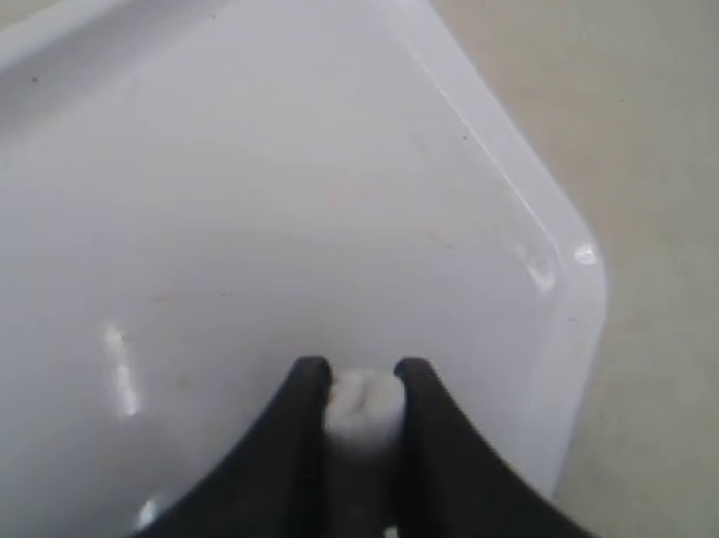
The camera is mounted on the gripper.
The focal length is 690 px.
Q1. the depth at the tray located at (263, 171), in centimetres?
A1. 18.9 centimetres

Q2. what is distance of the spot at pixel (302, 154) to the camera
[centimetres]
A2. 20.1 centimetres

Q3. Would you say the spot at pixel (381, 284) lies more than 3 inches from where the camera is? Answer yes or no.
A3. yes

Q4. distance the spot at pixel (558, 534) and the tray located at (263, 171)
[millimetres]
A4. 138 millimetres

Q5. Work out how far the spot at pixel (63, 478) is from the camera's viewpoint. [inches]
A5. 5.4 inches

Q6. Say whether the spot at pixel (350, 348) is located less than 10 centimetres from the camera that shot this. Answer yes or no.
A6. no

